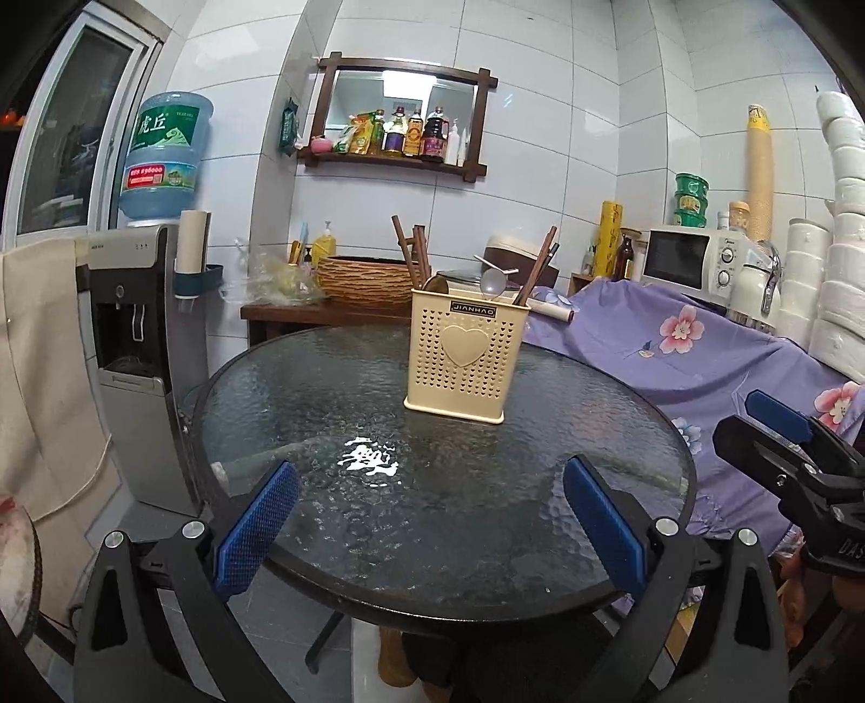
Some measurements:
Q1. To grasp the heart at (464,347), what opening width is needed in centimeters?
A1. ~5.4 centimeters

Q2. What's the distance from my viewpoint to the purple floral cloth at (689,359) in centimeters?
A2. ~70.6 centimeters

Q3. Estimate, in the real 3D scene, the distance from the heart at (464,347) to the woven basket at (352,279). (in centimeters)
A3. ~64.4 centimeters

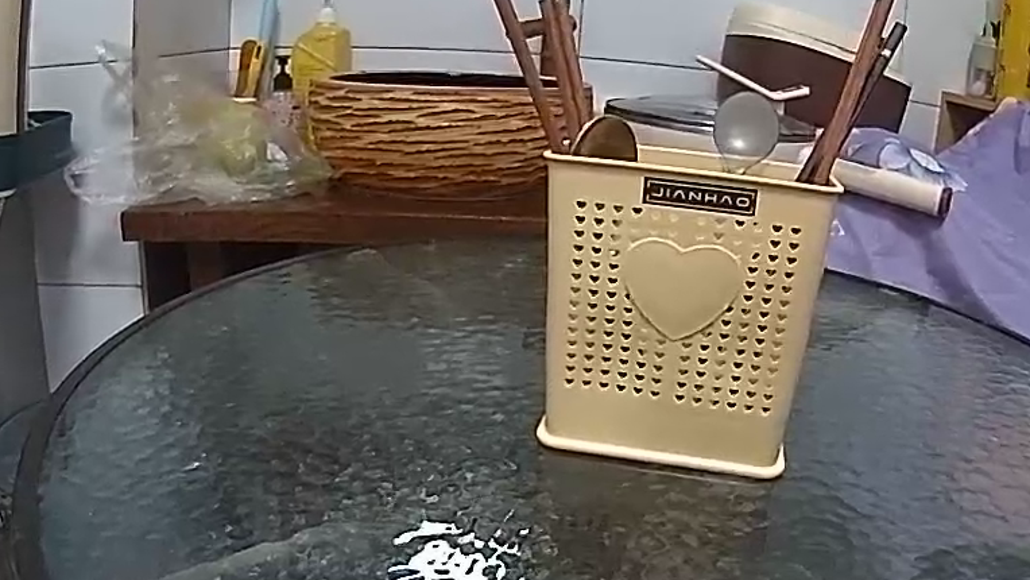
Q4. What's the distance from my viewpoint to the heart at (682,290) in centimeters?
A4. ~39.4 centimeters

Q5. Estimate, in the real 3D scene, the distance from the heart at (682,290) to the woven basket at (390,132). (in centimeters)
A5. ~65.1 centimeters

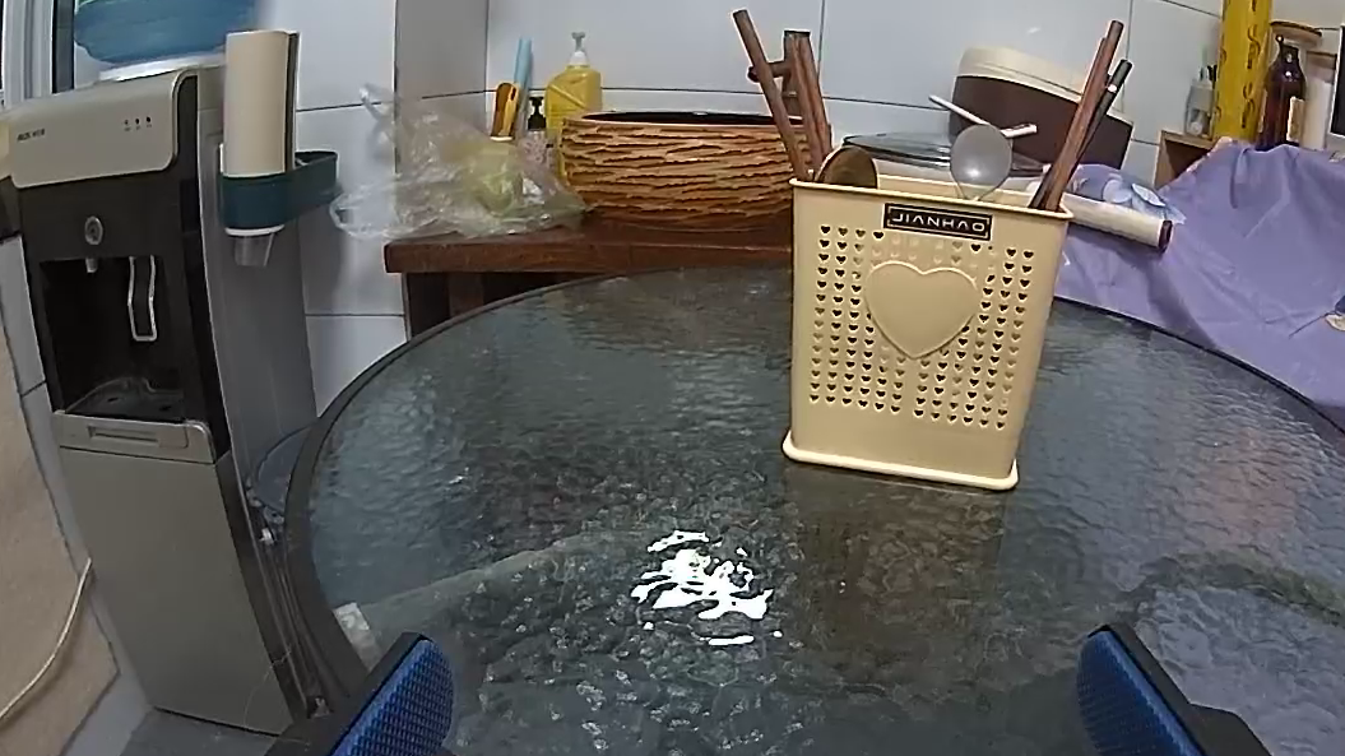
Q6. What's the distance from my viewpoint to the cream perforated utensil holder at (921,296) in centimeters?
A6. ~38.8 centimeters

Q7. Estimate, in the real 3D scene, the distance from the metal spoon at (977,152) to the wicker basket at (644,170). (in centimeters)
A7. ~61.4 centimeters

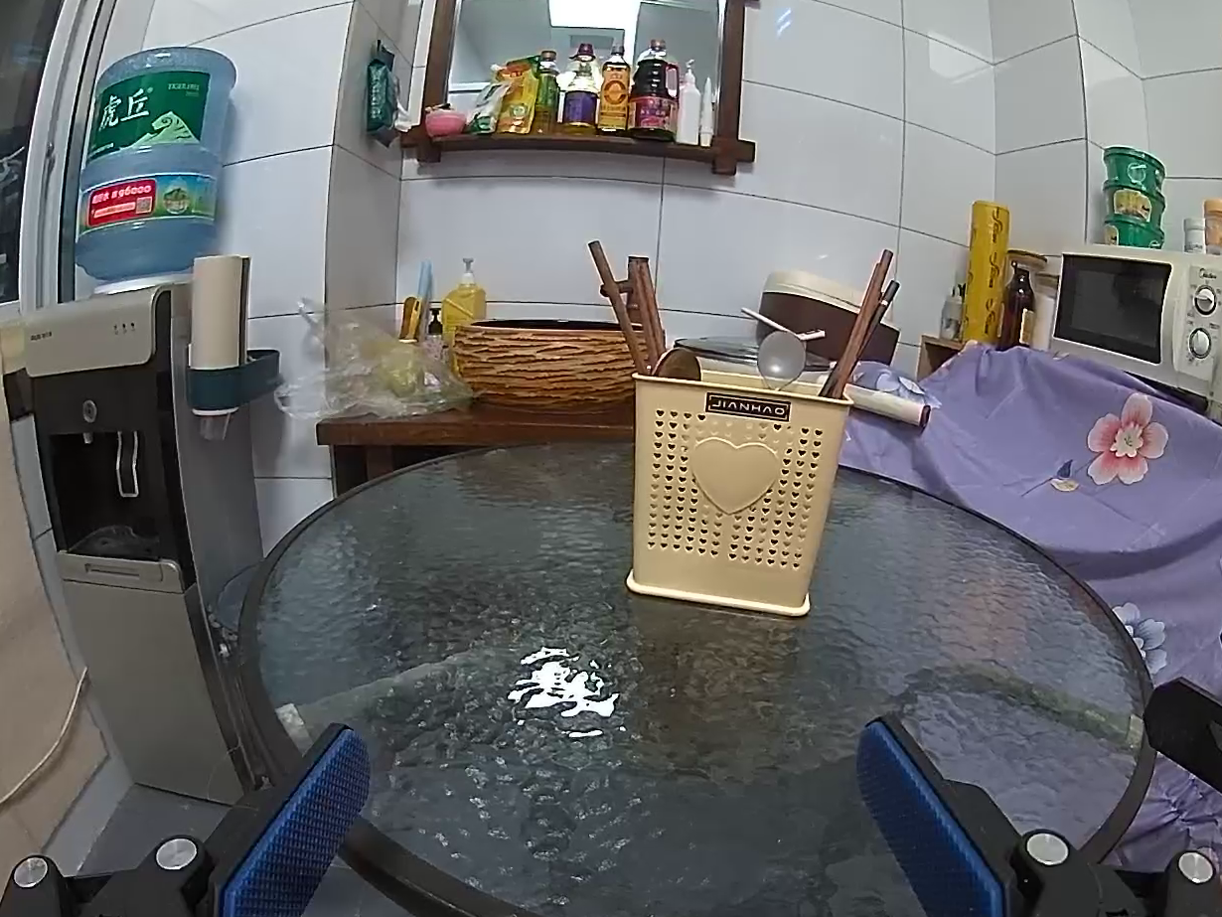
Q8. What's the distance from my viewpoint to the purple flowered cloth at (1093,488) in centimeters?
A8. ~73.2 centimeters

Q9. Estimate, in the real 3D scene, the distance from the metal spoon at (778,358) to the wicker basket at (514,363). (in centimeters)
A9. ~62.0 centimeters

